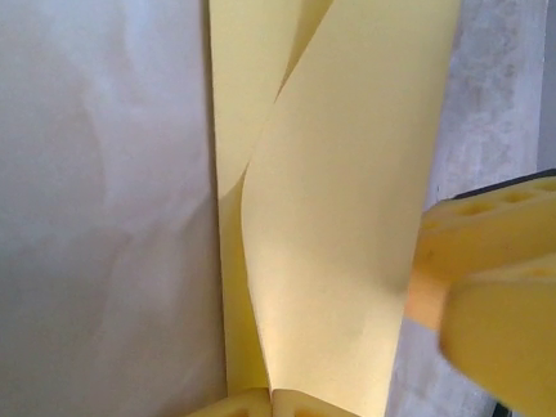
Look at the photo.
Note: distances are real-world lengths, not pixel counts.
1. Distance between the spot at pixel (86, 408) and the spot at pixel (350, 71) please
around 7.7 centimetres
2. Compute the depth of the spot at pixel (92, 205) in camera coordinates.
around 6.7 centimetres
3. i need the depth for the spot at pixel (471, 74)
around 23.4 centimetres
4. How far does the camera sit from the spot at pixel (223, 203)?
around 8.8 centimetres
